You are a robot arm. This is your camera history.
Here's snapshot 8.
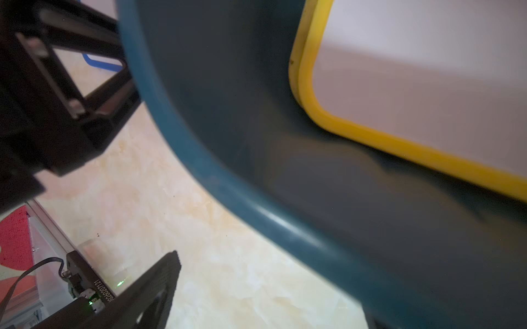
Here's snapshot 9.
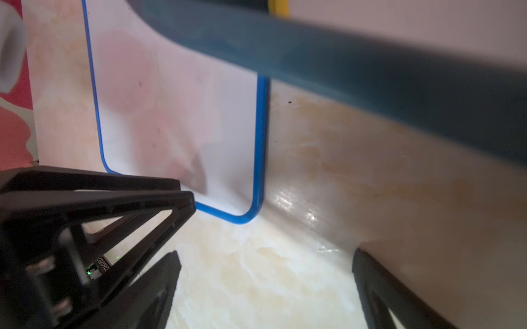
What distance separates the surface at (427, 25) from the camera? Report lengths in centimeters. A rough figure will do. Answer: 7
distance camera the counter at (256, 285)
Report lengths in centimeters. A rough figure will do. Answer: 13
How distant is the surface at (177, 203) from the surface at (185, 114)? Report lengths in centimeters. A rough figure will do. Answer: 6
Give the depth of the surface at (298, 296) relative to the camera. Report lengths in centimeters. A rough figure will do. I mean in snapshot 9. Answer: 12
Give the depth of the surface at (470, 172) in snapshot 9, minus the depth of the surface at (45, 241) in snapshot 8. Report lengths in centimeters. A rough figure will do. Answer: -24
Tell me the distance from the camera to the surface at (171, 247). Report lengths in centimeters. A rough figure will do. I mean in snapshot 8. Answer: 17
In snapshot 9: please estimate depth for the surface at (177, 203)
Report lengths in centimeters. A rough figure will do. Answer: 13
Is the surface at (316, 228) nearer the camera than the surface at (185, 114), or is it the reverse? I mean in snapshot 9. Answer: surface at (316, 228)
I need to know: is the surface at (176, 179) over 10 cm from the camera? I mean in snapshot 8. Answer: Yes.
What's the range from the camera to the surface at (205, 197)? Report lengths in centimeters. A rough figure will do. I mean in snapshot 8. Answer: 14
